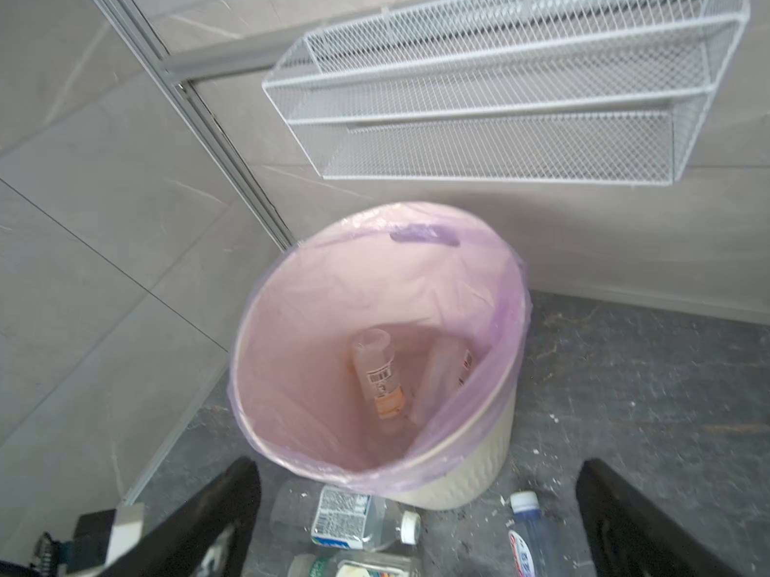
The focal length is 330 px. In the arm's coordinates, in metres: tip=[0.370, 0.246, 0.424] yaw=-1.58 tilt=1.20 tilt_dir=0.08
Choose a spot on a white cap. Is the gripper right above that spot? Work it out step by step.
White cap: pixel (523, 498)
Where the gripper would land: (493, 564)
Error right in the picture: about 0.047 m
Error up in the picture: about 0.054 m
Picture right, in the arm's axes = (cos(yaw), sin(yaw)) = (cos(-1.58), sin(-1.58)) = (-0.009, -1.000)
Picture up, in the arm's axes = (-sin(yaw), cos(yaw)) = (1.000, -0.009)
Move = error right * picture right + error up * picture up = 0.047 * (-0.009, -1.000) + 0.054 * (1.000, -0.009) = (0.054, -0.047) m
New position = tip + move = (0.370, 0.246) + (0.054, -0.047) = (0.424, 0.199) m
Length of the move = sqrt(0.054^2 + (-0.047)^2) = 0.072 m
Lined up (within 0.02 m)? 0.072 >= 0.02, so no
